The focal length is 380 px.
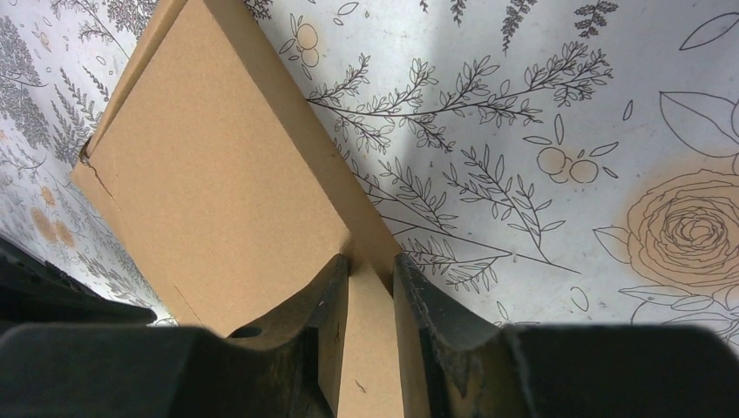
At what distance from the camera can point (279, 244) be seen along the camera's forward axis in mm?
170

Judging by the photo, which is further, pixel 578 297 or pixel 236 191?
pixel 236 191

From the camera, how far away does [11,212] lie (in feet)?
1.32

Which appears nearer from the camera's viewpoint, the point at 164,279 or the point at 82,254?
the point at 164,279

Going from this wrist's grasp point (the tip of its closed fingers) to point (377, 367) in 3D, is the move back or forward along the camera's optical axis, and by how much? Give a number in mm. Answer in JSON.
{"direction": "forward", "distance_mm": 22}

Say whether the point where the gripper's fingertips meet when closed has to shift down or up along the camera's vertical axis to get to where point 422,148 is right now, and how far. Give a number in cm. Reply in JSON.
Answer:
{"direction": "up", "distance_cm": 4.4}

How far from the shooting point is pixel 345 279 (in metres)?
0.12

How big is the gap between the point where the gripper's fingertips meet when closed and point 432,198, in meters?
0.04

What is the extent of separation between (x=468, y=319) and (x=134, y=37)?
0.22 m

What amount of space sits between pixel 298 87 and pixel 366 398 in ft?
0.48

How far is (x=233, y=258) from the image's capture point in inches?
7.38

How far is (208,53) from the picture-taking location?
0.15 metres

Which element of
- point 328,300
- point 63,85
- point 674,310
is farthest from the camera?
point 63,85

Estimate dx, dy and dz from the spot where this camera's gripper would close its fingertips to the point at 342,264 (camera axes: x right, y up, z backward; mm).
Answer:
(-10, 1, 21)

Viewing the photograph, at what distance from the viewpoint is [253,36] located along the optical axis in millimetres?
155

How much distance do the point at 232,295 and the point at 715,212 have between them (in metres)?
0.20

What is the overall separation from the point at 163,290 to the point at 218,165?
0.11 m

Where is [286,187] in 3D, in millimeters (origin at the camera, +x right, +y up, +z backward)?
(-36, 11, -156)

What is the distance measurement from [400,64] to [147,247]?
18.1 cm

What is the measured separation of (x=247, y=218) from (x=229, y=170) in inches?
0.90

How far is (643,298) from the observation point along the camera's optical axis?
12.9 centimetres

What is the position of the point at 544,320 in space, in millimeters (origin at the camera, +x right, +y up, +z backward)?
(69, -43, -151)

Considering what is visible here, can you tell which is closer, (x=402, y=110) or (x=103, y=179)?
(x=402, y=110)

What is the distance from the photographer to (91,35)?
0.22 metres

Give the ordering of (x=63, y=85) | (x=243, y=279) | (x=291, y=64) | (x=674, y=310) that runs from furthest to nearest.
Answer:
(x=63, y=85) > (x=243, y=279) > (x=291, y=64) > (x=674, y=310)

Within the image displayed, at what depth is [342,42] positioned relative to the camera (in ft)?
0.48

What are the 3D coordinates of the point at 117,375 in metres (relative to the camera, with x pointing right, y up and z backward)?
(-0.021, -0.014, -0.031)
